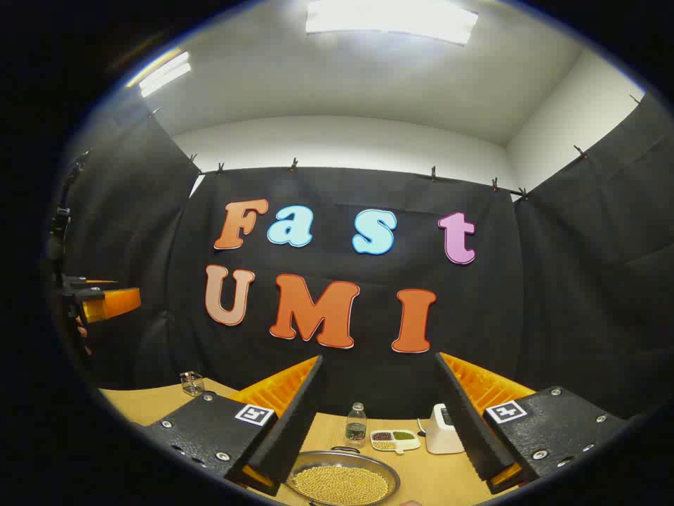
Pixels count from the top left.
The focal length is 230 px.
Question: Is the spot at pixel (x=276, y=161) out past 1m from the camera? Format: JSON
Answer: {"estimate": true}

